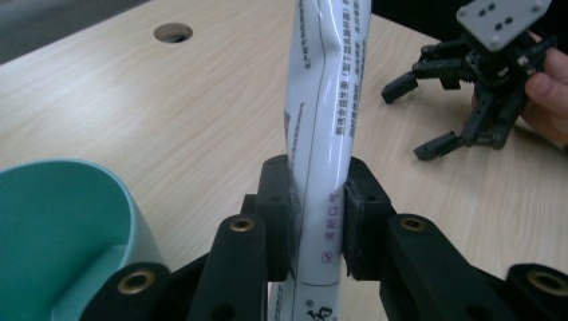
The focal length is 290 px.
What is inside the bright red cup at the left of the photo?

The cup at the left is teal, not red, and nothing can be seen inside it.

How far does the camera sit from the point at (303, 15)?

Approximately 9.2 cm

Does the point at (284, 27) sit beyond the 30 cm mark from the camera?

Yes

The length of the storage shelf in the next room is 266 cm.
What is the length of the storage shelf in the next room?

The storage shelf in the next room is 266 cm long.

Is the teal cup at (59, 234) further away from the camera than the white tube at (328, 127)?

Yes

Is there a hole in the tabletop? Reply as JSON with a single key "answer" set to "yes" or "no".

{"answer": "yes"}

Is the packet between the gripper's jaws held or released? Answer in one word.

Held

